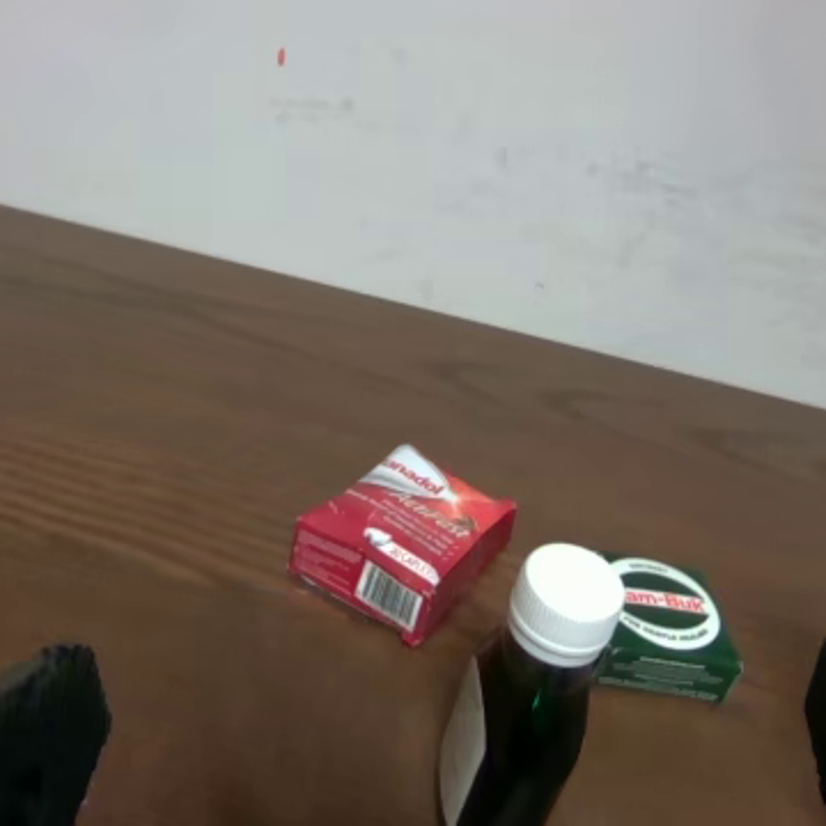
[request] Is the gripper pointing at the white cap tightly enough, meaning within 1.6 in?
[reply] no
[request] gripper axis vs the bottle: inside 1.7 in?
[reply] no
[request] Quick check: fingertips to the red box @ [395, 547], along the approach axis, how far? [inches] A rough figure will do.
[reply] around 7 in
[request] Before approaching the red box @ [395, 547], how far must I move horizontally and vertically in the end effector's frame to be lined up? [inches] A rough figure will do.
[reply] left by 1 in, down by 5 in
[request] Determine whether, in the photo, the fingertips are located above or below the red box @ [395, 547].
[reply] below
